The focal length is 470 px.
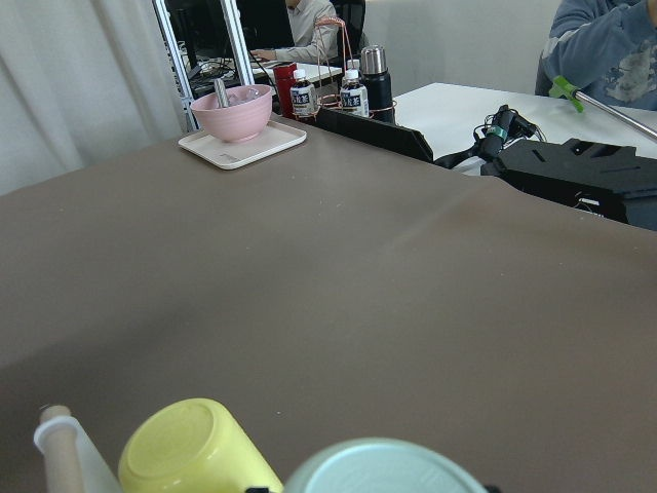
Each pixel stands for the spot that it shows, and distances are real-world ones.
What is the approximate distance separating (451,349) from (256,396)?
0.195 m

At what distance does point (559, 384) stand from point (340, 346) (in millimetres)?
207

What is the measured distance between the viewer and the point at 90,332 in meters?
0.588

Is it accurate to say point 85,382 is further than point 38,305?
No

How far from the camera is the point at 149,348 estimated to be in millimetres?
544

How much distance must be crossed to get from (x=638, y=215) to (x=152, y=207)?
0.785m

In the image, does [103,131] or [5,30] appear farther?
[103,131]

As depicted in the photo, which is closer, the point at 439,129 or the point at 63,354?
the point at 63,354

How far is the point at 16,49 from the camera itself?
57.53 inches

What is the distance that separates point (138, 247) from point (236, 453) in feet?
1.985

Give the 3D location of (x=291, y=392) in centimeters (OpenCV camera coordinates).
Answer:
(-3.7, 14.1, 45.3)

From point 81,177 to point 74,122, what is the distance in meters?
0.653

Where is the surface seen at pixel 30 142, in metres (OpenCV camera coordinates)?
(-0.999, -0.343, 1.579)

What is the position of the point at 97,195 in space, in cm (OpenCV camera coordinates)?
(-48.8, -10.3, 99.4)

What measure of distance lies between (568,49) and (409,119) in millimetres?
432

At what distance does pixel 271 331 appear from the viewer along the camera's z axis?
0.534 m

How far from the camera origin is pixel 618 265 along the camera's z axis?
1.739 feet

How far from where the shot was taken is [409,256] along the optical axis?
0.615m

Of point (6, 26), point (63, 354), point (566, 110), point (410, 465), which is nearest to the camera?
point (410, 465)

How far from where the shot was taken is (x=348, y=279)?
0.594 m

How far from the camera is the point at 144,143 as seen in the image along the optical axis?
1.799m

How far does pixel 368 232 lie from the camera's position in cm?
68.4

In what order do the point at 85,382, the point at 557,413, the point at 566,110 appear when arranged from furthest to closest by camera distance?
the point at 566,110, the point at 85,382, the point at 557,413
